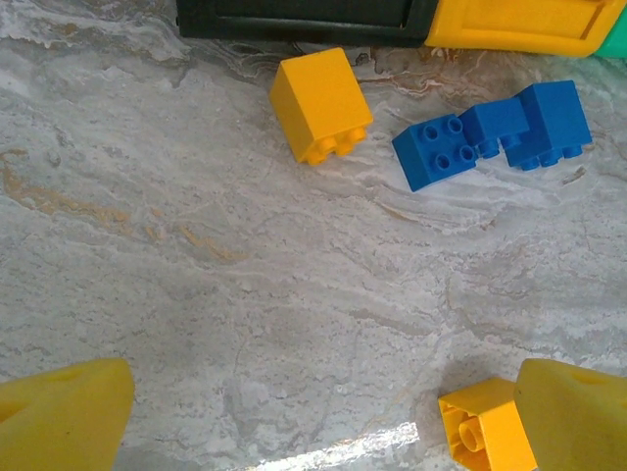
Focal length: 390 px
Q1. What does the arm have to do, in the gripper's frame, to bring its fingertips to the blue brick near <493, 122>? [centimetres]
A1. 8.8 cm right, 4.0 cm up and 13.6 cm forward

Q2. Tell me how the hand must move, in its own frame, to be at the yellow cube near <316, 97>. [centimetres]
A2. 0.3 cm left, 5.4 cm up and 11.1 cm forward

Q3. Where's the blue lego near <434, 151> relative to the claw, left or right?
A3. Right

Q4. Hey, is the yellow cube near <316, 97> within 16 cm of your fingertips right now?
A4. Yep

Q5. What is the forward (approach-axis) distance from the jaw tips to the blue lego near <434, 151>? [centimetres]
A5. 13.1 cm

